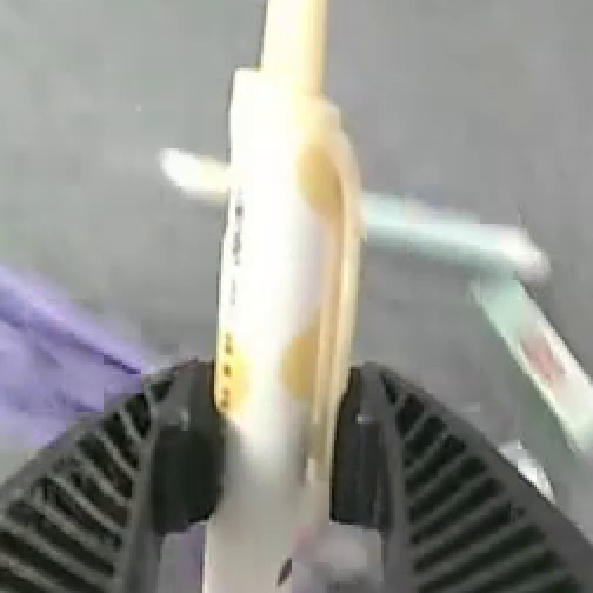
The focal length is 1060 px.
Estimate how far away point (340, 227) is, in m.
0.13
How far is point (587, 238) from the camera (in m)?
0.40
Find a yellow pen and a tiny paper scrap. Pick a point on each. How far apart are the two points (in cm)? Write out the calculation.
Yellow pen: pixel (290, 264), depth ≈ 12.7 cm
Tiny paper scrap: pixel (589, 422), depth ≈ 35.9 cm
Difference in the image plane ≈ 10.8 cm
Depth difference = 35.9 - 12.7 = 23.2 cm
Straight-line distance = sqrt(difference in the image plane^2 + depth difference^2) = sqrt(10.8^2 + 23.2^2) = 25.6 cm
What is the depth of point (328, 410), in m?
0.13
